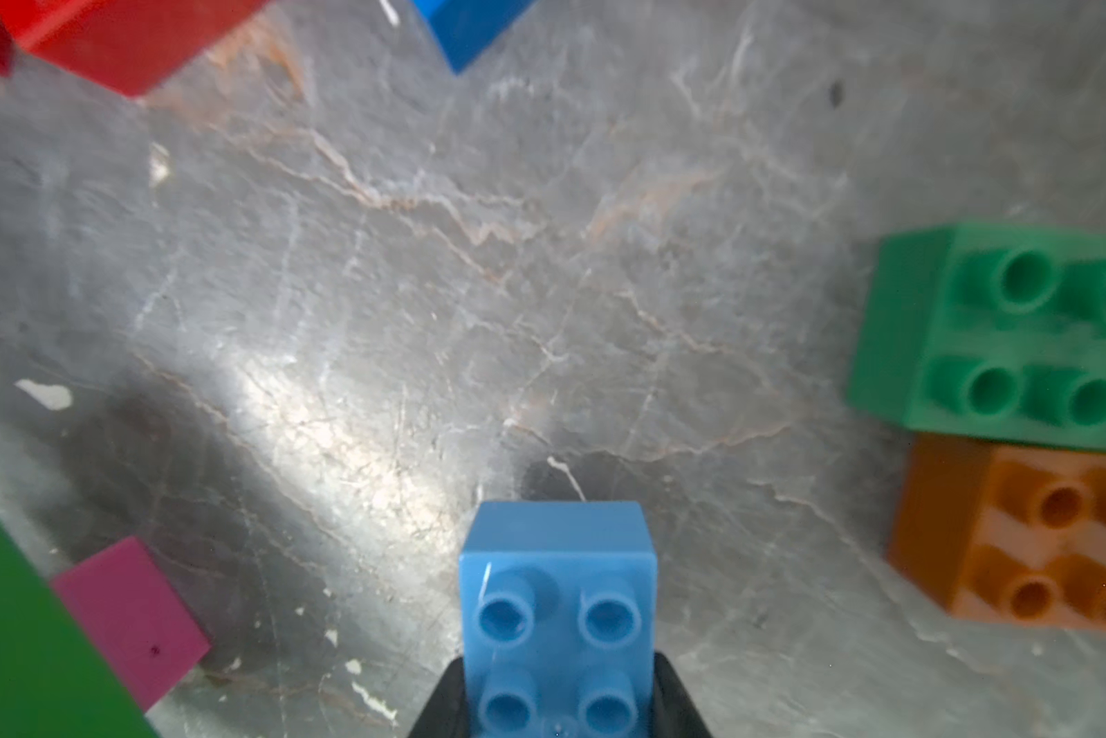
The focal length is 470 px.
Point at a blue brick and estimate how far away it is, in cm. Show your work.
Pixel: (557, 563)
Edges: (464, 666), (652, 666)
Size in the image = 652 − 464 = 188 px
Actual size ≈ 3.2 cm
Depth = focal length × actual size ÷ size in the image = 470 × 3.2 ÷ 188 = 8.0 cm
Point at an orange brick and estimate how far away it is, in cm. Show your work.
Pixel: (1028, 532)
Edges: (1030, 625), (1050, 449)
Size in the image = √((1050 − 1030)² + (625 − 449)²) = 177 px
Actual size ≈ 3.0 cm
Depth = focal length × actual size ÷ size in the image = 470 × 3.0 ÷ 177 = 8.0 cm
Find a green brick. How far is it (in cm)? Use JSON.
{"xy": [9, 679], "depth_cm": 8.1}
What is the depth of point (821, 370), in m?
0.096
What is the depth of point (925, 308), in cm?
7.7
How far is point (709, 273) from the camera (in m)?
0.093
